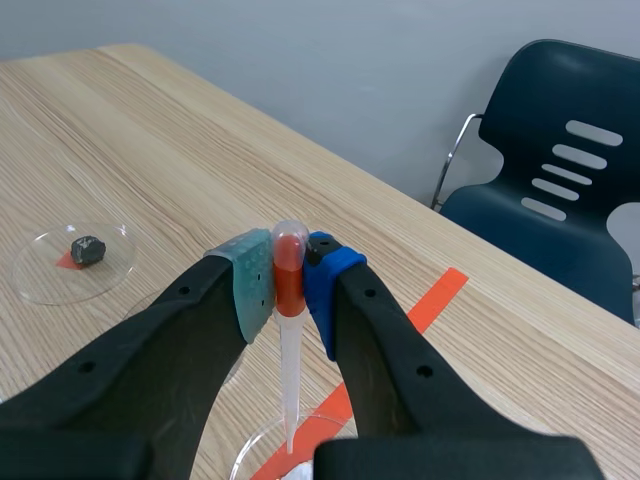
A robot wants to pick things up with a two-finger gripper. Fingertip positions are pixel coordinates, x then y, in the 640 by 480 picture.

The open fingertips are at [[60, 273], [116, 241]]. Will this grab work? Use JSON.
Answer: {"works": true}

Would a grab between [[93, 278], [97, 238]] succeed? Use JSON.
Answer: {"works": true}

